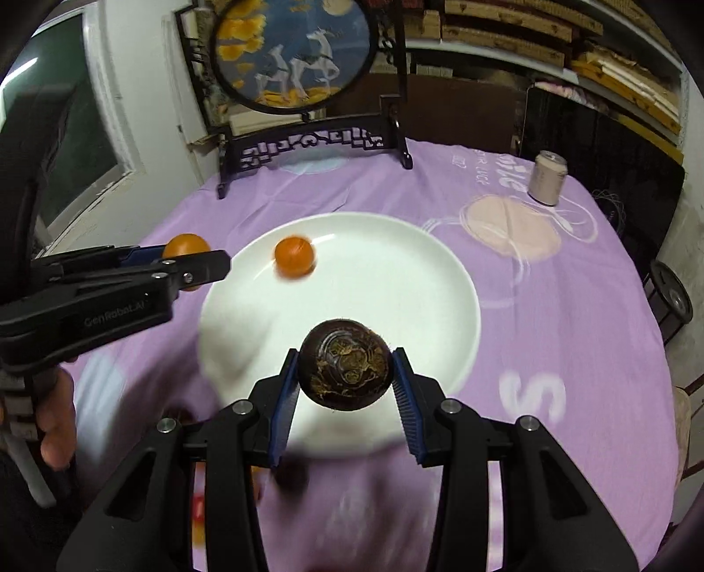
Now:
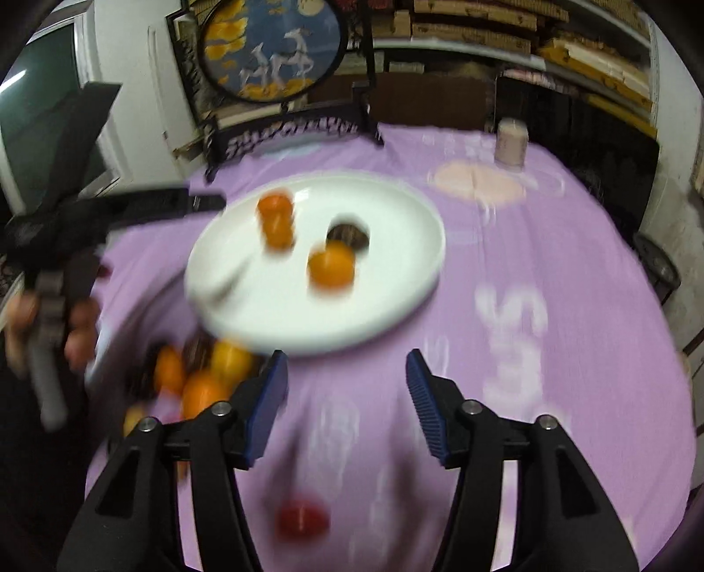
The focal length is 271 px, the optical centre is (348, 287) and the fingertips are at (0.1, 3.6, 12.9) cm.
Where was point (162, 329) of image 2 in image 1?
[178, 399]
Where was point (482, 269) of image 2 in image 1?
[512, 341]
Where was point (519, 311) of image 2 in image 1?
[540, 397]
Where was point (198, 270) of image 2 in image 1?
[212, 328]
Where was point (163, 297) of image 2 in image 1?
[177, 363]
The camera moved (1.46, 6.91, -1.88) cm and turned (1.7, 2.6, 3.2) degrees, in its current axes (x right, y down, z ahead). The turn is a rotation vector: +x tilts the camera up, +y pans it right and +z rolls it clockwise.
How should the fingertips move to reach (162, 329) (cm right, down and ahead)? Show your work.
Same point in image 1: (178, 399)
Lens distortion: too large to triangulate
Depth: about 22.2 cm
Right of the camera: about -18.6 cm
Down from the camera: about 4.3 cm
From the fingertips = (right, down, depth) - fingertips = (-18.6, 4.3, 22.2) - (0.1, 3.6, 12.9) = (-18.7, 0.7, 9.3) cm
Between the fingers? no
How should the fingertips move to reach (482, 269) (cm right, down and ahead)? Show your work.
Same point in image 1: (512, 341)
Lens distortion: too large to triangulate
Depth: about 24.6 cm
Right of the camera: about 13.3 cm
Down from the camera: about -1.8 cm
From the fingertips = (right, down, depth) - fingertips = (13.3, -1.8, 24.6) - (0.1, 3.6, 12.9) = (13.2, -5.4, 11.7) cm
Between the fingers? no
